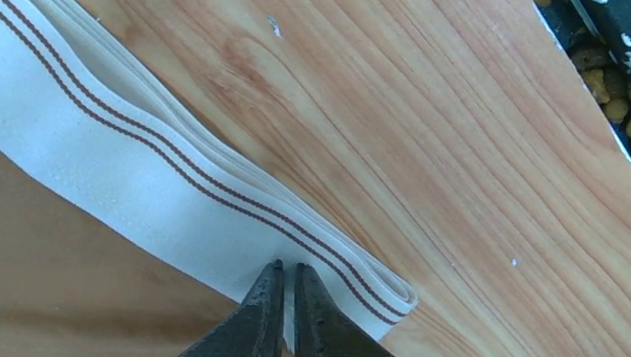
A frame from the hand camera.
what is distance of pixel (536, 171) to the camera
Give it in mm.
135
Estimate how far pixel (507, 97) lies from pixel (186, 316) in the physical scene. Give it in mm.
111
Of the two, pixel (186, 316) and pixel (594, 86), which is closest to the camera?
pixel (594, 86)
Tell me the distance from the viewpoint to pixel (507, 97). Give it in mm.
126
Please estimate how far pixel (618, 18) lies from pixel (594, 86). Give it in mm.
18
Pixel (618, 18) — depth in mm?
117
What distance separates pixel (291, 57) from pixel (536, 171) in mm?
68
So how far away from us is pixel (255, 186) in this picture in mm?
138
